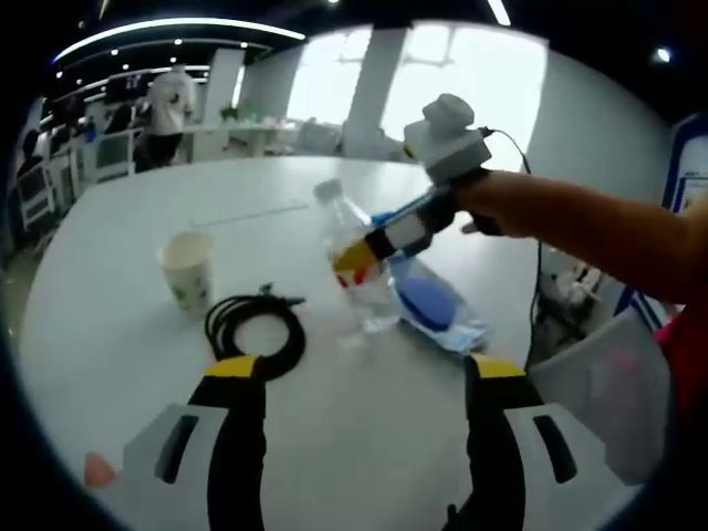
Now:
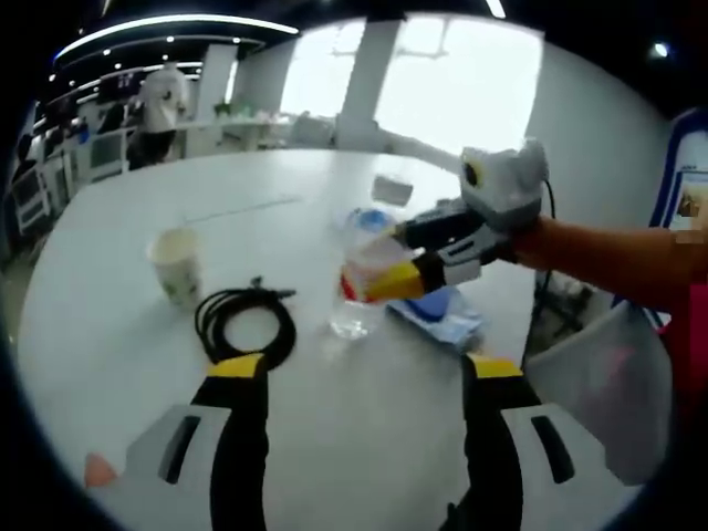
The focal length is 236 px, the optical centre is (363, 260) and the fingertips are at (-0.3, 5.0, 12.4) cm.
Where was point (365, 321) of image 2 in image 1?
[374, 330]
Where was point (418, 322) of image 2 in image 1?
[425, 331]
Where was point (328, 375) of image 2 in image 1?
[336, 381]
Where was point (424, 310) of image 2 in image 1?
[430, 318]
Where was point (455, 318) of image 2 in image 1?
[460, 327]
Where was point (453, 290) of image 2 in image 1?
[458, 300]
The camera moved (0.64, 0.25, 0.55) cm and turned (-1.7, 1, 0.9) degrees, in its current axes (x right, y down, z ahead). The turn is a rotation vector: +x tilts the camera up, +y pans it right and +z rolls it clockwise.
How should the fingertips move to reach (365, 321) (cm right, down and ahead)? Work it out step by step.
In image 1: (374, 330)
Lens distortion: small
Corrected for the turn = (374, 330) rotated by (1.7, -1, -0.9) degrees = (371, 322)
Shift in x = 371 - 365 = 6 px, too small to triangulate
Estimated depth ~ 23.0 cm
Right of the camera ~ 0.2 cm
Down from the camera ~ 6.1 cm
From the fingertips = (right, down, depth) - fingertips = (0.2, 6.1, 23.0) - (-0.3, 5.0, 12.4) = (0.5, 1.1, 10.6) cm
If I closed now, would that point be between the fingertips? no
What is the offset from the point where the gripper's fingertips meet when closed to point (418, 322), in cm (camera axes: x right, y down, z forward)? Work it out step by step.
In image 1: (425, 331)
Lens distortion: small
Corrected for the turn = (425, 331) rotated by (1.7, -1, -0.9) degrees = (421, 322)
Shift in x = 421 - 418 = 3 px, too small to triangulate
Estimated depth ~ 28.0 cm
Right of the camera ~ 6.9 cm
Down from the camera ~ 7.7 cm
From the fingertips = (right, down, depth) - fingertips = (6.9, 7.7, 28.0) - (-0.3, 5.0, 12.4) = (7.2, 2.7, 15.6) cm
If I closed now, would that point be between the fingertips? no
